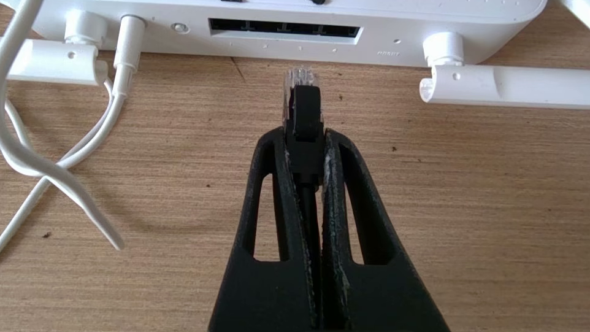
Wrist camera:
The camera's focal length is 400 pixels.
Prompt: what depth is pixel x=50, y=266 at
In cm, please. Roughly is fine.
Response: About 13 centimeters

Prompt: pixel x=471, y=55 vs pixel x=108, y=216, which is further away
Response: Pixel x=471, y=55

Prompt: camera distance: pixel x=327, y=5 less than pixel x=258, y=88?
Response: Yes

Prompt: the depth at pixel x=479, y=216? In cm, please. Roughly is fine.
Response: About 15 centimeters

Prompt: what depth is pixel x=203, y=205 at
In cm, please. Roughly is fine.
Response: About 14 centimeters

